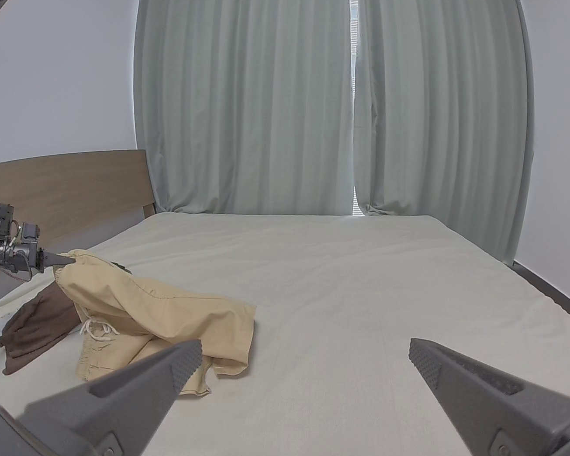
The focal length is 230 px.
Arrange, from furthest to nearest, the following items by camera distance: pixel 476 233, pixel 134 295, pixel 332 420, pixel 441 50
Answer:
pixel 476 233
pixel 441 50
pixel 134 295
pixel 332 420

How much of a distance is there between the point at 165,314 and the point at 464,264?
95.6 cm

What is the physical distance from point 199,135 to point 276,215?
29.23 inches

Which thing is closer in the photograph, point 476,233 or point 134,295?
point 134,295

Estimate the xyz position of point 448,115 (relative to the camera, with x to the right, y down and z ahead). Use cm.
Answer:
(102.2, -72.1, 112.3)

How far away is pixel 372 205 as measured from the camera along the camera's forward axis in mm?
1414

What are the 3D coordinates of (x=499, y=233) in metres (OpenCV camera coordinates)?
(1.544, 0.039, 1.216)

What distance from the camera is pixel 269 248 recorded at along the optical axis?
37.15 inches

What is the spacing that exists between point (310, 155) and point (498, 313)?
122.5 cm

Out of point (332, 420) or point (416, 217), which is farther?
point (416, 217)

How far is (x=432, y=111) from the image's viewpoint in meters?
1.153

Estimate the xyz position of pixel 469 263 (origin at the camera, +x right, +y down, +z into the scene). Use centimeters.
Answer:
(70.3, 13.8, 69.9)

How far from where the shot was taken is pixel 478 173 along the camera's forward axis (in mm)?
1173

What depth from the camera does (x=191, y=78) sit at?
127.4cm

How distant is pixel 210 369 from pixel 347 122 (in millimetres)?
1360

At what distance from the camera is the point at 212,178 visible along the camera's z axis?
1465mm

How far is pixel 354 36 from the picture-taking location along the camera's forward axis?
108.4cm

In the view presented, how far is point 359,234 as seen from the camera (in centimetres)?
106.1

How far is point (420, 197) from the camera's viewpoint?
1.365m

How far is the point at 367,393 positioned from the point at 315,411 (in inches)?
3.63

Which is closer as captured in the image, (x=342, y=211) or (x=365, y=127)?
(x=365, y=127)

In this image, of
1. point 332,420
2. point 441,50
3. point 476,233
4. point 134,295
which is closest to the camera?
point 332,420

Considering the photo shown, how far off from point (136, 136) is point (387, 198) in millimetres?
1801
